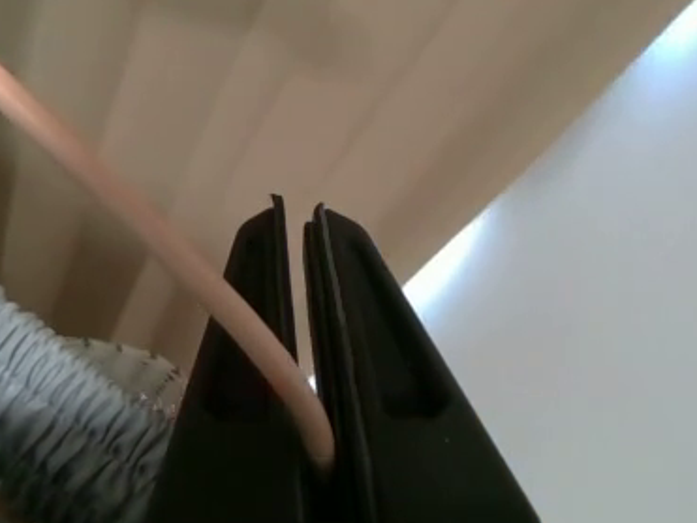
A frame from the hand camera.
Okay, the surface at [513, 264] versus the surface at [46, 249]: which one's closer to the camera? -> the surface at [46, 249]
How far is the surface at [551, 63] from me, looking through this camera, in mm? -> 696 mm
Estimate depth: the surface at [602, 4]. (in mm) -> 648 mm
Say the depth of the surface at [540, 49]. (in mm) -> 679 mm
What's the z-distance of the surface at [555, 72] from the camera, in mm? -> 706 mm
